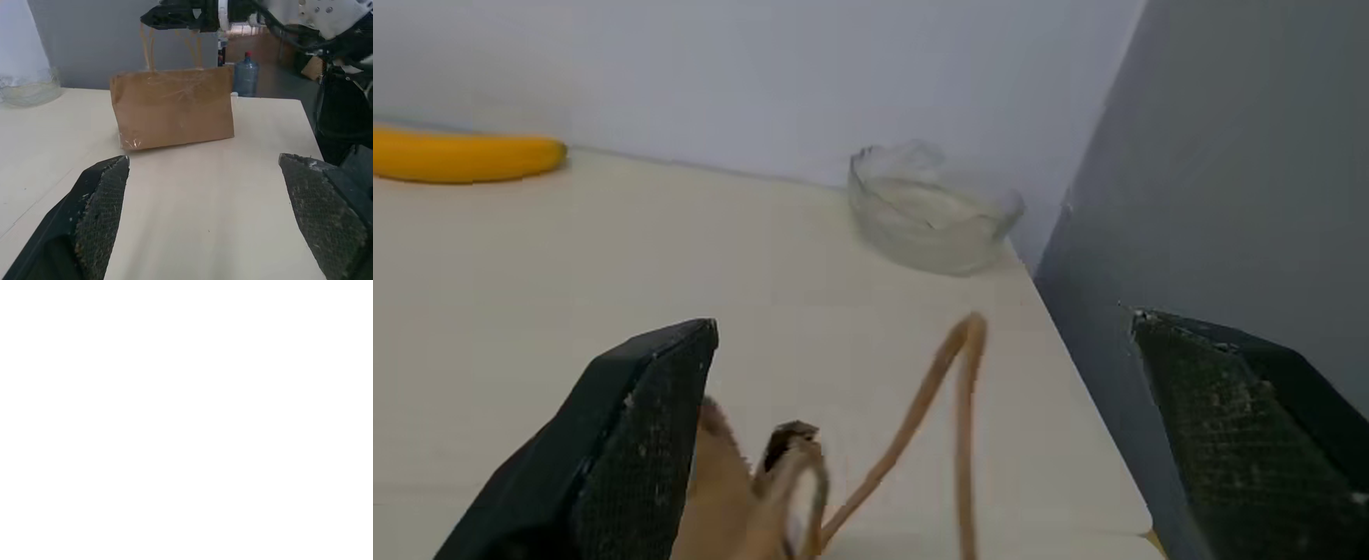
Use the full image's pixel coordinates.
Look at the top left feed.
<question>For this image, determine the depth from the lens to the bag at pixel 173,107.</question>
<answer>Approx. 40.8 centimeters</answer>
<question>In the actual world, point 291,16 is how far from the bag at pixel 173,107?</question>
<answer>Approx. 22.0 centimeters</answer>
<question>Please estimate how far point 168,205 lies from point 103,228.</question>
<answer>Approx. 23.9 centimeters</answer>
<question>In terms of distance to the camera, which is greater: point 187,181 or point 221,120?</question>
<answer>Point 221,120</answer>
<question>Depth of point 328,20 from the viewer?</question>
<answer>Approx. 25.8 centimeters</answer>
